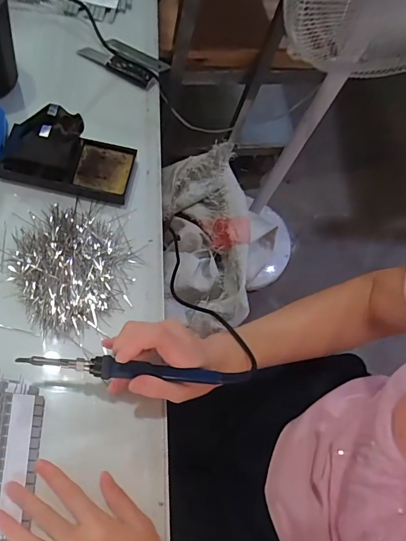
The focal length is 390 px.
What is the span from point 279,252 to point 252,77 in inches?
22.99

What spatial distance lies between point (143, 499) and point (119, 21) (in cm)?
66.0

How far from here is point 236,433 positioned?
46.8 cm

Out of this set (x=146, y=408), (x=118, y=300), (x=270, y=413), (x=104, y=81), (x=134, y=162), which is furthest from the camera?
(x=104, y=81)

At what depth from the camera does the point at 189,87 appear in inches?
50.39

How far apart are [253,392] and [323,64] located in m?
0.648

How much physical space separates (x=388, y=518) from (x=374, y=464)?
42 millimetres

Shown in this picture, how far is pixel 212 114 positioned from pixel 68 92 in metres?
0.901

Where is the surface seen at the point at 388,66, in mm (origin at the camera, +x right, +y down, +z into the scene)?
(316, -355, 889)

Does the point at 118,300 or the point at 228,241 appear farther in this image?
the point at 228,241

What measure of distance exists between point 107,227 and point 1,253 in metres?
0.129

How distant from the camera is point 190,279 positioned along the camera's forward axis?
2.866ft

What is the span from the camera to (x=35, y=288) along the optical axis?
40.3cm

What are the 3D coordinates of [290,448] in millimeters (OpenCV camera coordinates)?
(95, 203, 444)

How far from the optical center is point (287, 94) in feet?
4.725

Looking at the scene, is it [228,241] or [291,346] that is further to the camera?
[228,241]

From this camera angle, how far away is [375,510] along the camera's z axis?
309 mm

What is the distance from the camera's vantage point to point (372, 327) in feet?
1.508

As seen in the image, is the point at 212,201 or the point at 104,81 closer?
the point at 104,81

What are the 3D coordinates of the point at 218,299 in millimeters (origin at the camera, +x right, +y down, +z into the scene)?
(26, 74, 914)

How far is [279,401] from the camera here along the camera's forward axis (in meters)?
0.472

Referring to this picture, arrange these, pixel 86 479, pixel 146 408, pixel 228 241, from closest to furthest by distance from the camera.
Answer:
pixel 86 479 < pixel 146 408 < pixel 228 241

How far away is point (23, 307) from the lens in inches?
15.55
